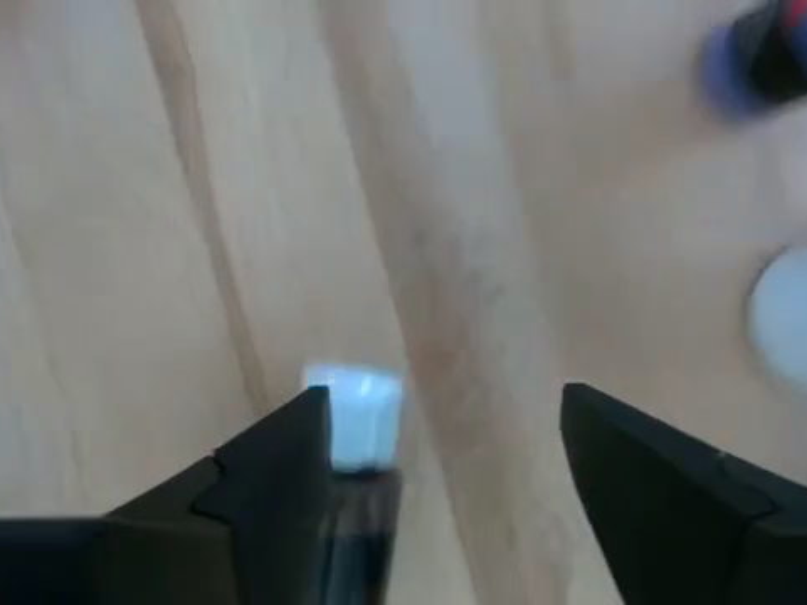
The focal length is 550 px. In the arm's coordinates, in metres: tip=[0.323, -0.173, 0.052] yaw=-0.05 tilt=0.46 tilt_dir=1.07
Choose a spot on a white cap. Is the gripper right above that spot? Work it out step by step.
White cap: pixel (352, 414)
Where the gripper would land: (390, 382)
Gap right in the picture ~ -0.013 m
Gap up in the picture ~ -0.008 m
Picture right, in the arm's axes = (cos(yaw), sin(yaw)) = (cos(-0.05), sin(-0.05)) = (0.999, -0.050)
Picture up, in the arm's axes = (-sin(yaw), cos(yaw)) = (0.050, 0.999)
Move = gap right * picture right + gap up * picture up = -0.013 * (0.999, -0.050) + (-0.008) * (0.050, 0.999) = (-0.013, -0.007) m
Target = tip + move = (0.323, -0.173) + (-0.013, -0.007) = (0.310, -0.180) m
Length of the move = sqrt((-0.013)**2 + (-0.007)**2) = 0.015 m
Lined up (within 0.02 m)? 0.015 < 0.02, so yes
